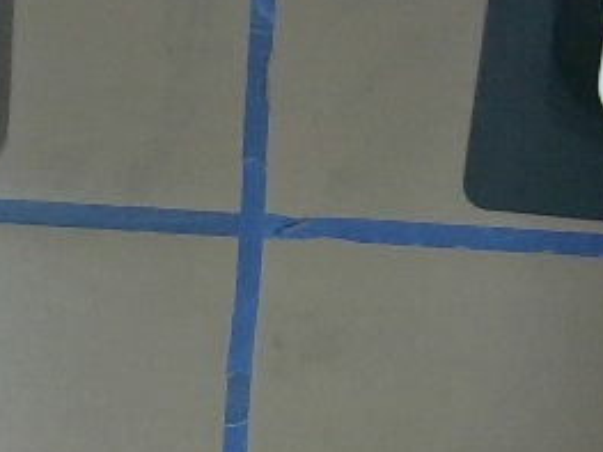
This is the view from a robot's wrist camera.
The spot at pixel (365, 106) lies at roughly 44 cm from the camera.
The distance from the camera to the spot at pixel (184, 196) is 43 cm.
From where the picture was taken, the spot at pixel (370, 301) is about 45 cm away.
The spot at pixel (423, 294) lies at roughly 45 cm from the camera.
